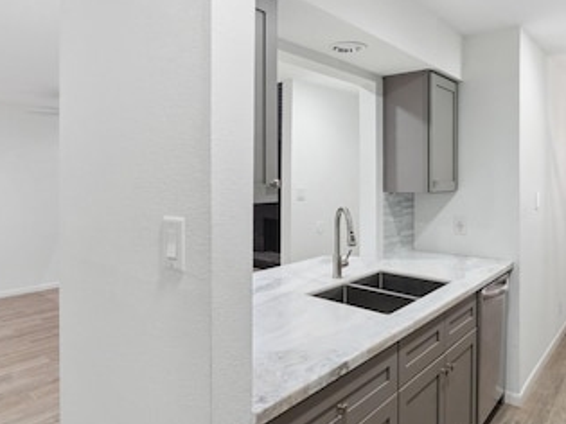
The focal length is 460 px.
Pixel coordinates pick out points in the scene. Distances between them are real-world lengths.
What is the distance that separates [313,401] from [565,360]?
342cm

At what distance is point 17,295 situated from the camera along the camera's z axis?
5774 mm

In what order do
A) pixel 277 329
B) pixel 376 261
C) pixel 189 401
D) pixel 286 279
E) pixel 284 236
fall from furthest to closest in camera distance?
pixel 284 236, pixel 376 261, pixel 286 279, pixel 277 329, pixel 189 401

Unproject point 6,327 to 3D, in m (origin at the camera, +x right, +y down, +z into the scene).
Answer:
(-2.80, 1.16, 4.55)

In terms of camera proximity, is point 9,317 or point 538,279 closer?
point 538,279

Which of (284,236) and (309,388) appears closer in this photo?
(309,388)

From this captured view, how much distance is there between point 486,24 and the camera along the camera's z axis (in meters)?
2.94

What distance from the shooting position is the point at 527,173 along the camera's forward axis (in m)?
3.19

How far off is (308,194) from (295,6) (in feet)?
9.47

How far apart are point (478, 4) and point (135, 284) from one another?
250 cm

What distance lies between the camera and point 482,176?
318 cm

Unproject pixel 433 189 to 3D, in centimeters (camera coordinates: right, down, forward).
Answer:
(99, -16, 306)

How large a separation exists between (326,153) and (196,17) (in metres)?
3.79

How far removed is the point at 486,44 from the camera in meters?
3.12

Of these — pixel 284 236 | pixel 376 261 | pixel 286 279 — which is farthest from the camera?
pixel 284 236

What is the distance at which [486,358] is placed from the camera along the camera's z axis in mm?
2653

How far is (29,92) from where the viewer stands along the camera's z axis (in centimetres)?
480

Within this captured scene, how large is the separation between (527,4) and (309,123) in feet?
7.26

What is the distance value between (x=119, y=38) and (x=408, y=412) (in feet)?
5.58

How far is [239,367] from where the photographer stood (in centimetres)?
104

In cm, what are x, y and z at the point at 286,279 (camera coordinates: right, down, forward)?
(1, 36, 252)

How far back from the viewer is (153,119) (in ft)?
3.52
